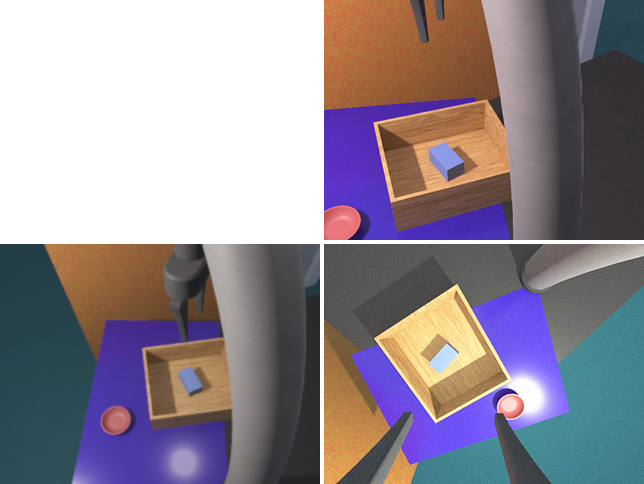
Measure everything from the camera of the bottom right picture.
What's the extra depth of pixel (x=569, y=433) beyond the bin @ (x=426, y=342)? I need it in millimeters. Number only.
976
What's the extra depth of pixel (x=624, y=352) beyond pixel (x=469, y=412)? I need it in millimeters. Number only.
804
What's the extra depth of pixel (x=584, y=453) beyond pixel (x=382, y=286)? I need it in millimeters. Number only.
1070
What's the extra depth of the bowl @ (x=511, y=406) beyond the block @ (x=443, y=358)? I need it in millimeters. Number only.
83
How much more distant from the viewpoint is pixel (x=582, y=364) than pixel (x=541, y=409)? I need it in millimeters. Number only.
772
Find the distance between the bowl @ (x=511, y=406) and the bin @ (x=426, y=342). I need it in millimeters. Number only.
296
